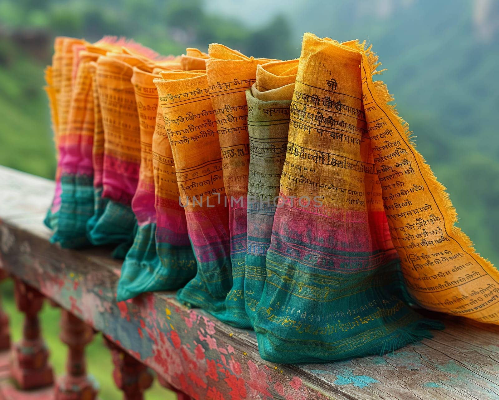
Tell me how long the yellow fabric at (234, 153) is, end to end.
Options: 29 cm | 56 cm | 15 cm | 7 cm
29 cm
What length does the folded cloth at (331, 228) have?
Options: 30 cm | 77 cm | 48 cm
30 cm
Is the yellow fabric at (234, 153) or is the red painted baluster at (30, 342) the farther one from the camera?
Options: the red painted baluster | the yellow fabric
the red painted baluster
